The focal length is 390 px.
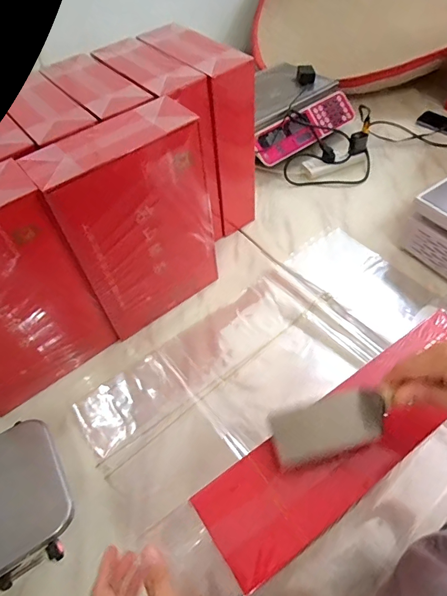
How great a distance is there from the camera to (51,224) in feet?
1.682

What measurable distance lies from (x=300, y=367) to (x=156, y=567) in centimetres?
43.8

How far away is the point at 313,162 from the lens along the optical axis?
1.009 metres

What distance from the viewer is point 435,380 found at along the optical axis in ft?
1.091

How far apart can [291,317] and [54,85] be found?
0.575m

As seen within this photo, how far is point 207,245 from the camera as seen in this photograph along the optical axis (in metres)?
0.827

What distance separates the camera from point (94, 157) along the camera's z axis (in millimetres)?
519

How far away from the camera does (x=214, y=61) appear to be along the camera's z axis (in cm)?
66.0

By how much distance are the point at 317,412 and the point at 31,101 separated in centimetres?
62.5

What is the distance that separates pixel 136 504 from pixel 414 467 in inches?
16.88

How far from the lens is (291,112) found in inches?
39.64

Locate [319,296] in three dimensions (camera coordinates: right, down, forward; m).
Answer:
(0.190, -0.003, 0.773)

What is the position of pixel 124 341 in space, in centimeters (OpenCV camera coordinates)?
(-18.7, 8.2, 74.4)

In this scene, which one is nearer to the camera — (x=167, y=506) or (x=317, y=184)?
(x=167, y=506)

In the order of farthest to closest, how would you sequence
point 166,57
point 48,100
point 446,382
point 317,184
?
point 317,184 > point 166,57 > point 48,100 > point 446,382

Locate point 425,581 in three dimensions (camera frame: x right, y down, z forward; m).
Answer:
(0.185, 0.259, 0.359)

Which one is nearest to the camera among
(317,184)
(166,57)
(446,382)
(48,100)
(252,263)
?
(446,382)

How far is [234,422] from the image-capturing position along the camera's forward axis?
25.67 inches

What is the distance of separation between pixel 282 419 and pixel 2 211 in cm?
39.4

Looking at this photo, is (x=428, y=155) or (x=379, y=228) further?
(x=428, y=155)

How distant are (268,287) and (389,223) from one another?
13.35 inches

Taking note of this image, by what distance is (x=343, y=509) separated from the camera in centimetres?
35.9
